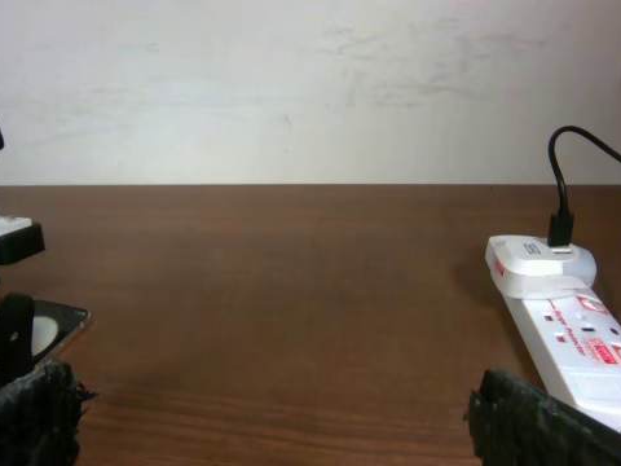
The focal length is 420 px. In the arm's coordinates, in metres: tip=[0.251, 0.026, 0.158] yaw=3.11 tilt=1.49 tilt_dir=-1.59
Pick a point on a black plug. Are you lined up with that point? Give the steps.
Black plug: at (560, 228)
Spot straight below the gripper: below the image
Error right in the image ≈ 0.215 m
Error up in the image ≈ 0.228 m
Image right, in the arm's axes = (cos(yaw), sin(yaw)) = (cos(3.11), sin(3.11)) = (-1.000, 0.032)
Image up, in the arm's axes = (-sin(yaw), cos(yaw)) = (-0.032, -1.000)
Move = error right · image right + error up · image up = 0.215 · (-1.000, 0.032) + 0.228 · (-0.032, -1.000) = (-0.222, -0.221) m
Goal = tip + move = (0.251, 0.026) + (-0.222, -0.221) = (0.029, -0.195) m
Length of the move = √((-0.222)² + (-0.221)²) = 0.313 m
Lined up (within 0.02 m)? 0.313 ≥ 0.02, so no
